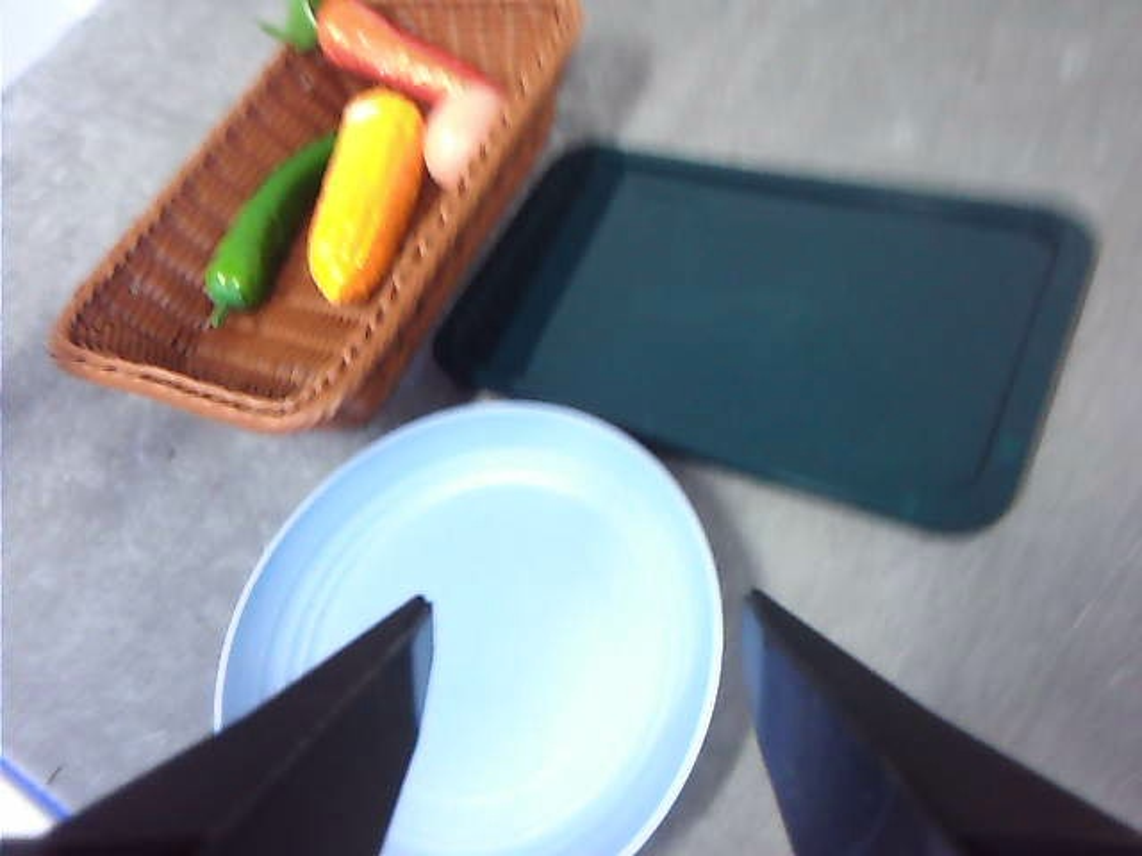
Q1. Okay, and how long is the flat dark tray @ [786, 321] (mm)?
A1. About 273 mm.

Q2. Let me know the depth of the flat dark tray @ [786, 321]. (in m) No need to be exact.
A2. 0.36 m.

